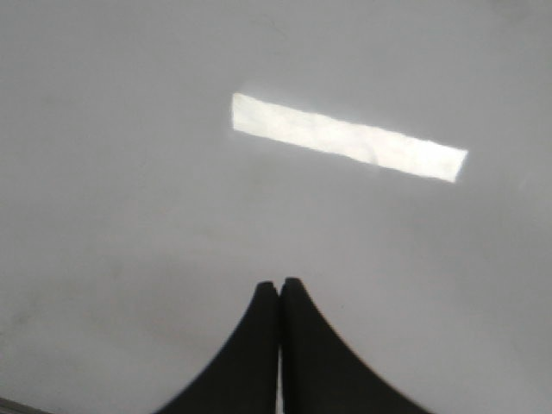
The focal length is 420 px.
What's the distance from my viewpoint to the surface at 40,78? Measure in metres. 0.224
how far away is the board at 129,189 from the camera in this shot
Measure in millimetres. 206
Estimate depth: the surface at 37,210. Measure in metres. 0.202
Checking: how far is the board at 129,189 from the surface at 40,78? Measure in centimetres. 8.1
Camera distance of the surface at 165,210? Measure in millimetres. 204
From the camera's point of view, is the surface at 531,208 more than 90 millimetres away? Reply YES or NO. YES
